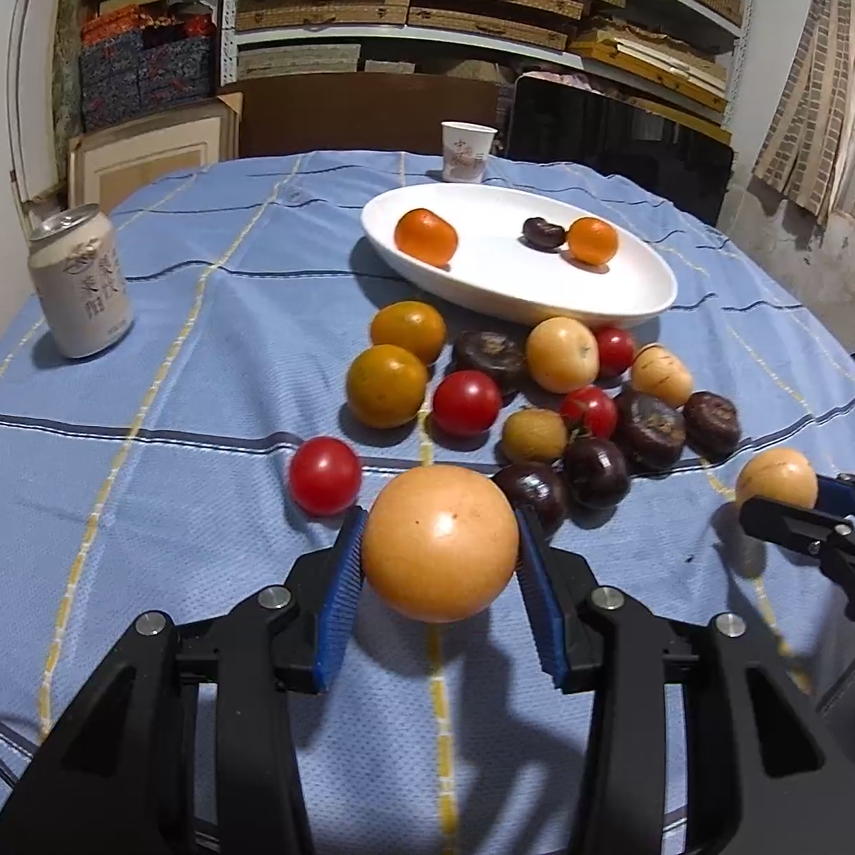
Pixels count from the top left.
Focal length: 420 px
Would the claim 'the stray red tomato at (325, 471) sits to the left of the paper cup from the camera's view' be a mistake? no
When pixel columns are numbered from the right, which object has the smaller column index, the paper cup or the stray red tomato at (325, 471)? the paper cup
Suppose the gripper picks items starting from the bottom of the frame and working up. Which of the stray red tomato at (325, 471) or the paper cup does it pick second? the paper cup
